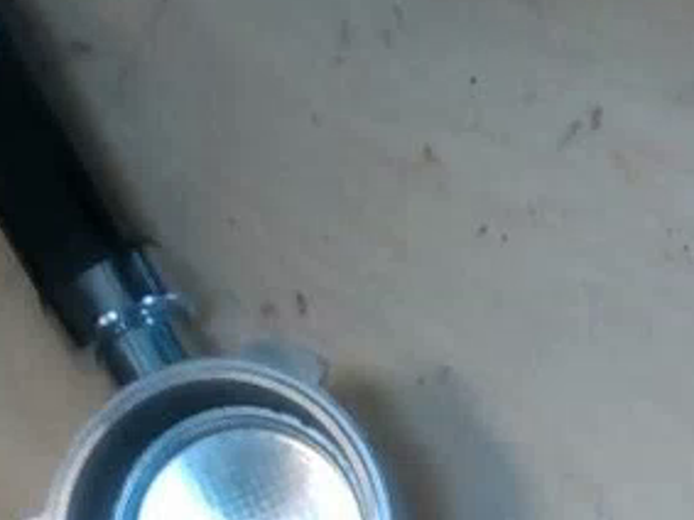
whether the spot at column 190, row 423 is farther from the viewer than the spot at column 67, row 25
Return a boolean.
false
Find the real distance, not the image one, between the spot at column 20, row 177 and the spot at column 302, row 74. Report lengths in cm. Leave out the unit.
5.9
The spot at column 20, row 177 closer than 50 cm to the lens? Return a boolean.
true
what depth is the spot at column 302, row 74 at
Report lengths in cm. Leave out the unit.
30.2
Camera distance of the spot at column 175, row 263? Report lengths in cm. Leave out the unit.
29.9
Find the real distance, not the image one, between the spot at column 190, row 423 and the spot at column 626, row 298. Report lengths in cm. Leave out the unit.
8.1
